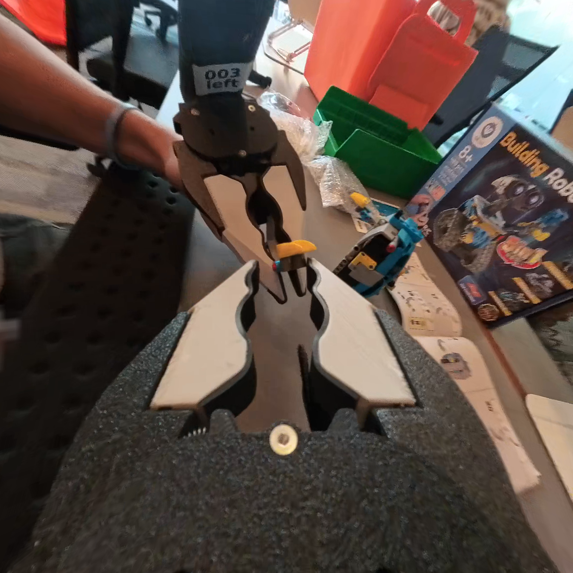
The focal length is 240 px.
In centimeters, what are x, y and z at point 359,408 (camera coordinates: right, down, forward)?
(1.9, 3.2, 6.3)

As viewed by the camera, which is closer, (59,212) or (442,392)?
(442,392)

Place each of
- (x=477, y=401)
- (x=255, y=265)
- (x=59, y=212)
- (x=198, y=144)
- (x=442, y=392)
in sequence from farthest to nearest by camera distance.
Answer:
(x=59, y=212)
(x=477, y=401)
(x=198, y=144)
(x=255, y=265)
(x=442, y=392)

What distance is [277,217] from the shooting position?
18.4 cm

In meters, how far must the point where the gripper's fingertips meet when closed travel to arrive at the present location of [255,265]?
0.031

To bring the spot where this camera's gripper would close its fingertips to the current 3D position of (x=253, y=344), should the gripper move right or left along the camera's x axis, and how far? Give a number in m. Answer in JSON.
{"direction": "left", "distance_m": 0.033}

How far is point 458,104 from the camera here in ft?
3.315

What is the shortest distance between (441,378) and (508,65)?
4.785 ft

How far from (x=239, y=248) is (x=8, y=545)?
0.191 metres

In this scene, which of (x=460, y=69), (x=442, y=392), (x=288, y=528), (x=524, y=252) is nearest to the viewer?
(x=288, y=528)

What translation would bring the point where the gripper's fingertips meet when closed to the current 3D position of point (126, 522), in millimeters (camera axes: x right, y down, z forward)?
(-26, 55, -111)

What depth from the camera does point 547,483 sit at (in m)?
0.296

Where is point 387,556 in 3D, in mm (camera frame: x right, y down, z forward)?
(16, 42, 38)

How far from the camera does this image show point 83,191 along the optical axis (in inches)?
41.93

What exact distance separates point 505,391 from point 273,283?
1.368ft

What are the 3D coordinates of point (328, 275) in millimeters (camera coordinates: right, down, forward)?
(20, -5, 116)

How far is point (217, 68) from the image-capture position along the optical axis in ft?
0.507

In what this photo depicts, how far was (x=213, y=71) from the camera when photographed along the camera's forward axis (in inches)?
6.16

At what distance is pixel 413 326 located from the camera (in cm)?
34.5

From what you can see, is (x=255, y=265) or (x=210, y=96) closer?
(x=255, y=265)

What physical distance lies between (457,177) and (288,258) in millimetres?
504

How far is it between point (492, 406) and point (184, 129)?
0.469 m

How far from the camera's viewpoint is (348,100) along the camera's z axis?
0.582 m

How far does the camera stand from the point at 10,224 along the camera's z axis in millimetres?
317

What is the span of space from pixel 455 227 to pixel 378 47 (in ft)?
1.447

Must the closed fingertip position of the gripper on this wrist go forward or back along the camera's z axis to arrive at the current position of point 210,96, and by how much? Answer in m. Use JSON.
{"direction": "forward", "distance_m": 0.028}

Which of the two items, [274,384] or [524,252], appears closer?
[274,384]
